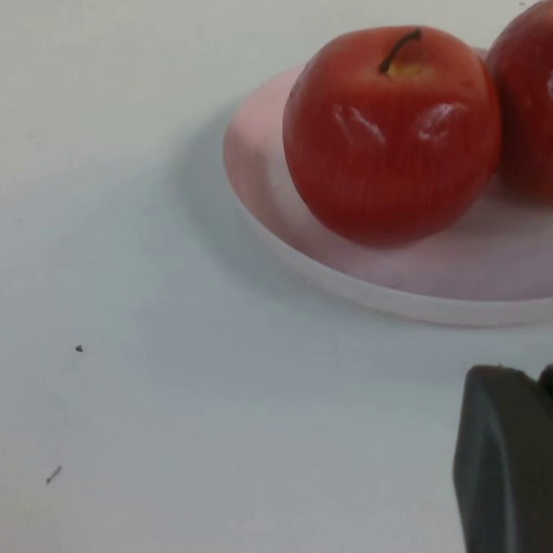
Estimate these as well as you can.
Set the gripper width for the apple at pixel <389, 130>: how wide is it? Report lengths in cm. roughly 7.7 cm
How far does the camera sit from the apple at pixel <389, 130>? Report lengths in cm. Maybe 26.4 cm.
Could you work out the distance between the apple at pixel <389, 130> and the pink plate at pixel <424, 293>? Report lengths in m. Around 0.067 m.
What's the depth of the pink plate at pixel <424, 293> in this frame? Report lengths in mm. That's 295 mm.
